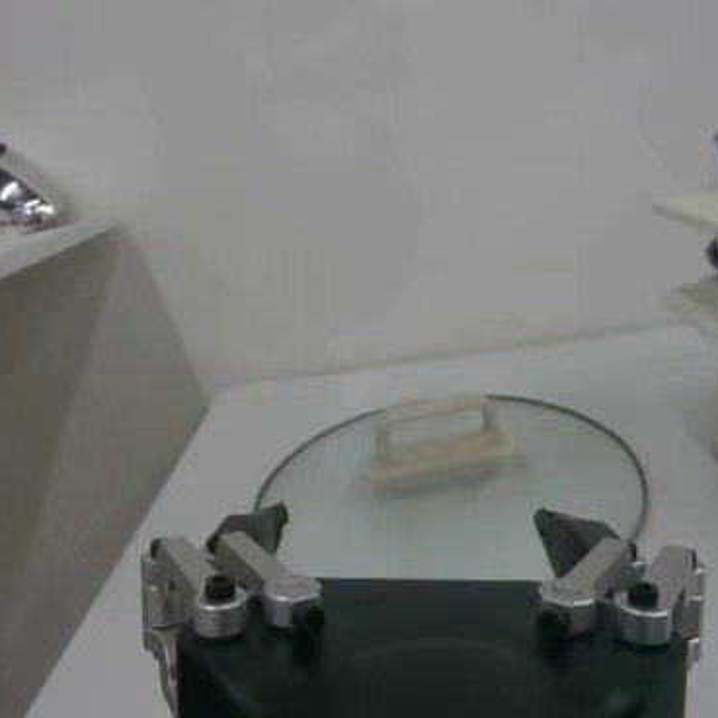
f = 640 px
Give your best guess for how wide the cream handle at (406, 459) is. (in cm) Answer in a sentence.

I'd estimate 5.0 centimeters.

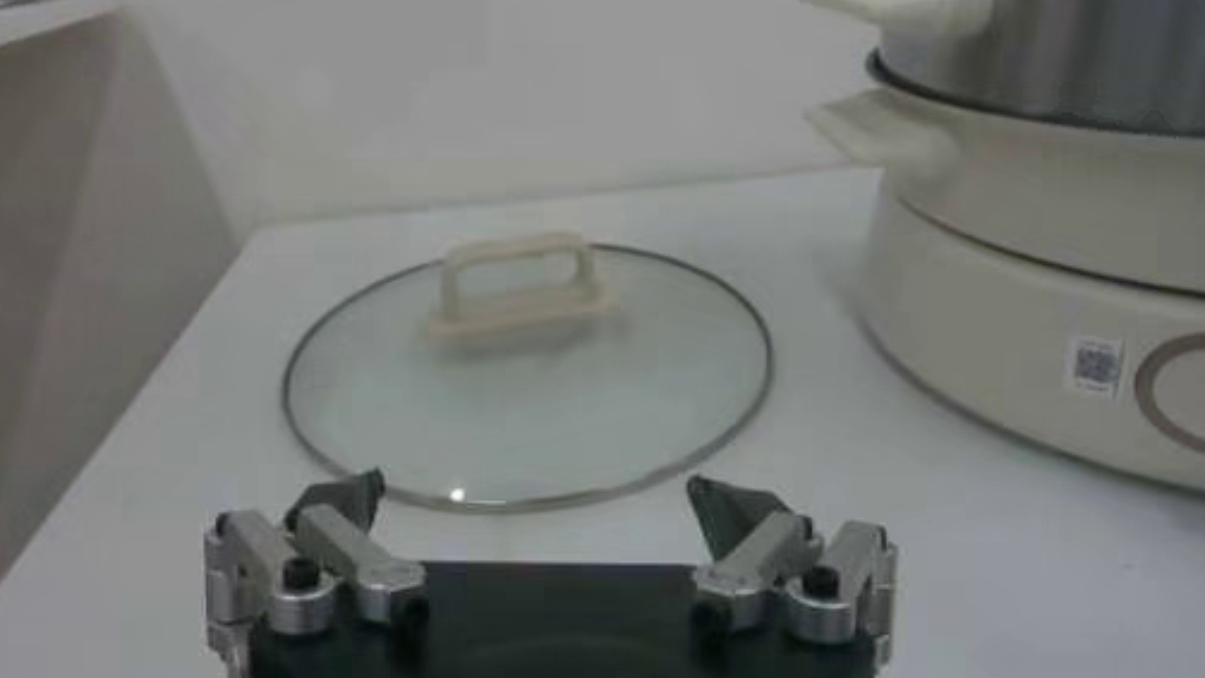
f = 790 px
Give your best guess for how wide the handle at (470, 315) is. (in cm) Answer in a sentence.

I'd estimate 4.9 centimeters.

